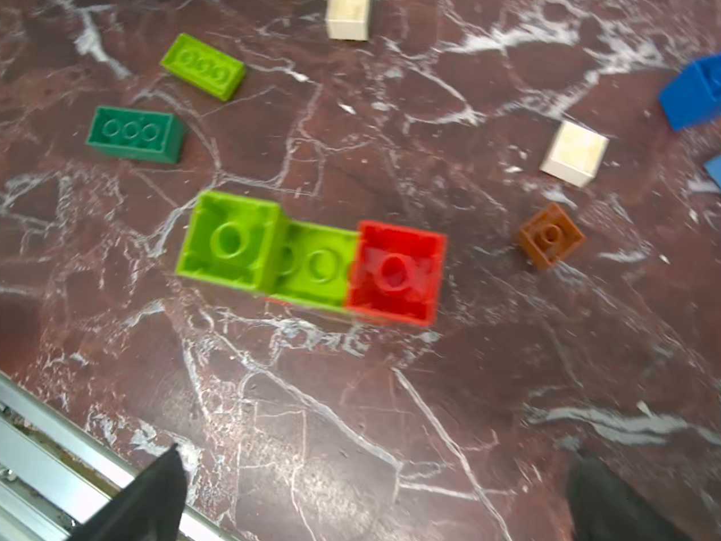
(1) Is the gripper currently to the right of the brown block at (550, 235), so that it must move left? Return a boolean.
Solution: false
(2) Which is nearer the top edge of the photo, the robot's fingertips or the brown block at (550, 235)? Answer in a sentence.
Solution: The brown block at (550, 235) is closer to the top edge than the robot's fingertips.
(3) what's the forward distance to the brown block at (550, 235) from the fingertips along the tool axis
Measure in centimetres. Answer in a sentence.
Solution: In the gripper's forward direction, the gap from the tips to the brown block at (550, 235) measures 18.6 centimetres.
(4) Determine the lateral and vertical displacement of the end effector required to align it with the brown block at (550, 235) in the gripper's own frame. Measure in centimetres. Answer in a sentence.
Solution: The in-plane displacement from the gripper axis to the brown block at (550, 235) amounts to 12.3 centimetres to the right and 2.5 centimetres down.
